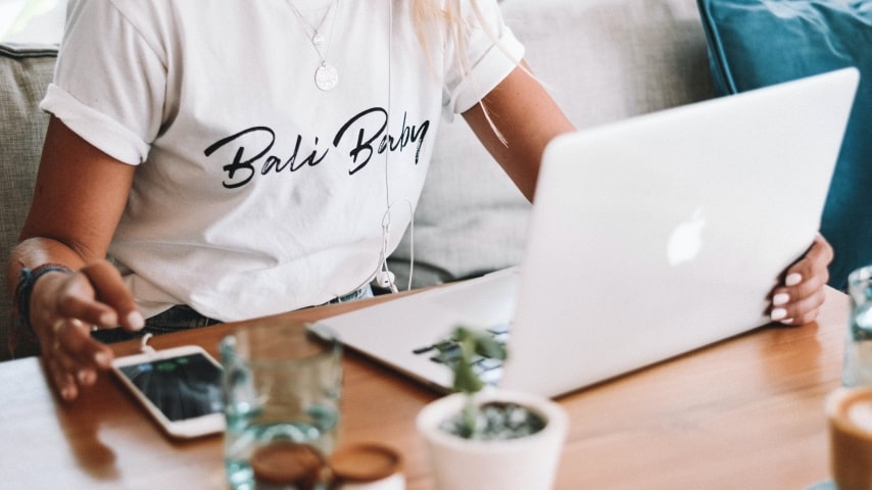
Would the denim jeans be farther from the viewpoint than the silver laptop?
Yes.
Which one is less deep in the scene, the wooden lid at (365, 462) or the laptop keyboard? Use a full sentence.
Of the laptop keyboard and the wooden lid at (365, 462), the one nearer the lens is the wooden lid.
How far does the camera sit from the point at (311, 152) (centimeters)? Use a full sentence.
The estimated depth of the point at (311, 152) from the camera is 158 centimetres.
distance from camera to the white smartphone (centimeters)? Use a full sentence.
In this image, the depth of the white smartphone is roughly 126 centimetres.
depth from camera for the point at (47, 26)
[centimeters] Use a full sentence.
In camera coordinates, the point at (47, 26) has a depth of 213 centimetres.
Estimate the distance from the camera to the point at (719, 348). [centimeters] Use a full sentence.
The distance from the camera to the point at (719, 348) comes out to 135 centimetres.
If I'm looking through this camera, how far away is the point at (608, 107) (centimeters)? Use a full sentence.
In camera coordinates, the point at (608, 107) has a depth of 212 centimetres.
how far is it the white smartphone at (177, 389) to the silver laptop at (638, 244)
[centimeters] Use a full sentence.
Measured point to point, the white smartphone at (177, 389) and the silver laptop at (638, 244) are 40 centimetres apart.
